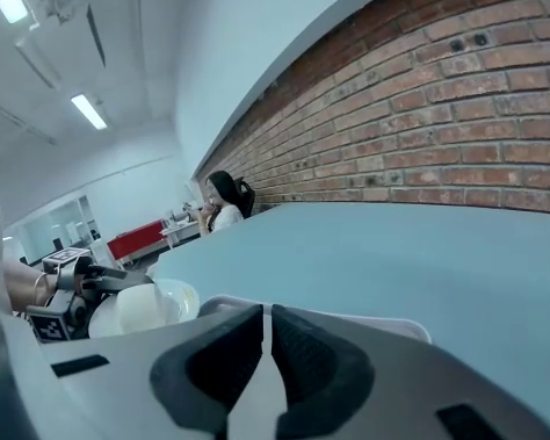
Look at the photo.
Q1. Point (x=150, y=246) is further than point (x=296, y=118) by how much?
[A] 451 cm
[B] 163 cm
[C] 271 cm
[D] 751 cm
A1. [C]

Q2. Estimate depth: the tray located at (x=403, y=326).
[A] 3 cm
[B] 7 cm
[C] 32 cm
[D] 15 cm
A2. [D]

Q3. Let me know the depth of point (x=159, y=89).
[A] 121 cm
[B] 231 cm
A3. [B]

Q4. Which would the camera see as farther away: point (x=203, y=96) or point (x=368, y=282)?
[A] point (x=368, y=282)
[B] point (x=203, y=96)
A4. [B]

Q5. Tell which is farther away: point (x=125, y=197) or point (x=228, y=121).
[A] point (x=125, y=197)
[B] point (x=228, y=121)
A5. [A]

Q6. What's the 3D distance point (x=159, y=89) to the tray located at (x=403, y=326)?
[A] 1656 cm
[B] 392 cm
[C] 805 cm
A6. [B]

